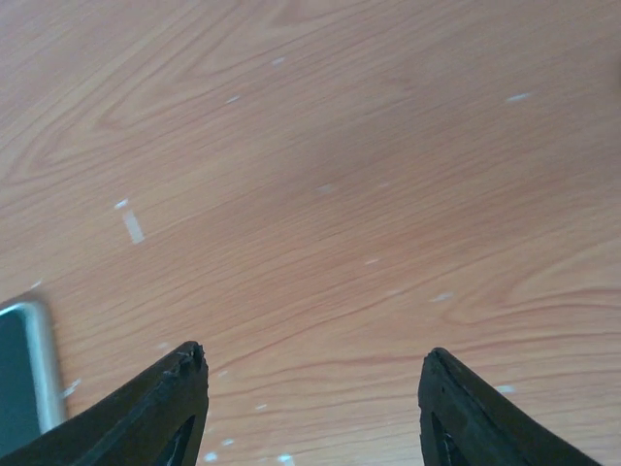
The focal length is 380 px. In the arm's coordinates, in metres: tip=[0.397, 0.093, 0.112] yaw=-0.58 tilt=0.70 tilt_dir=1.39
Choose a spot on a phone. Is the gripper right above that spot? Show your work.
Phone: pixel (31, 395)
Where the gripper would land: (381, 323)
Error right in the picture ≈ -0.221 m
Error up in the picture ≈ -0.049 m
Picture right, in the arm's axes = (cos(yaw), sin(yaw)) = (cos(-0.58), sin(-0.58)) = (0.836, -0.548)
Picture up, in the arm's axes = (-sin(yaw), cos(yaw)) = (0.548, 0.836)
Move = error right · picture right + error up · picture up = -0.221 · (0.836, -0.548) + (-0.049) · (0.548, 0.836) = (-0.212, 0.080) m
Goal = tip + move = (0.397, 0.093) + (-0.212, 0.080) = (0.185, 0.173) m
Length of the move = √((-0.212)² + 0.080²) = 0.227 m
Lined up (within 0.02 m)? 0.227 ≥ 0.02, so no
